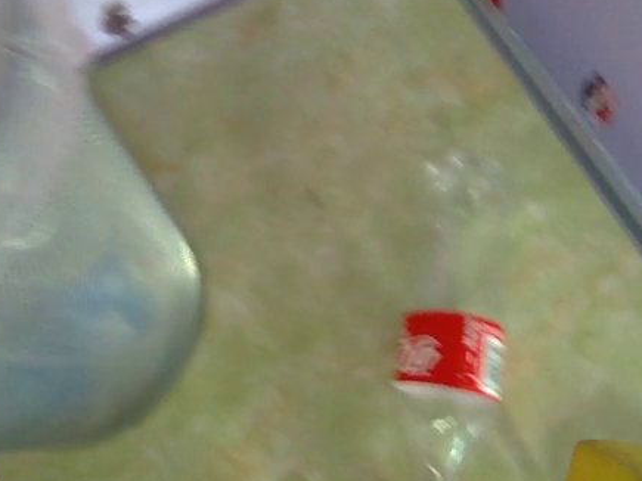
Q: In this photo, is the bottle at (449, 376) on the left or the right side of the gripper?
A. left B. right
A: B.
Q: If the camera-carrying gripper advances 40 centimeters, do the fingertips stop short of the point even with the bottle?
A. Yes B. No
A: B.
